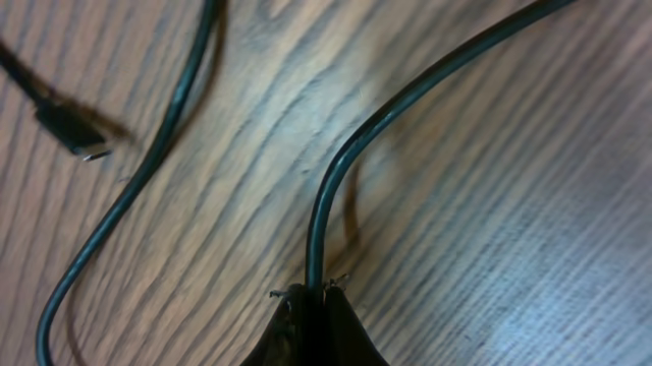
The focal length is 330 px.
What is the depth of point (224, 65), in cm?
11.2
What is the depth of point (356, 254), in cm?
11.6
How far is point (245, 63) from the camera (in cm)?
11.1
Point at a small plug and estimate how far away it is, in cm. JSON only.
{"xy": [75, 132], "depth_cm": 12.1}
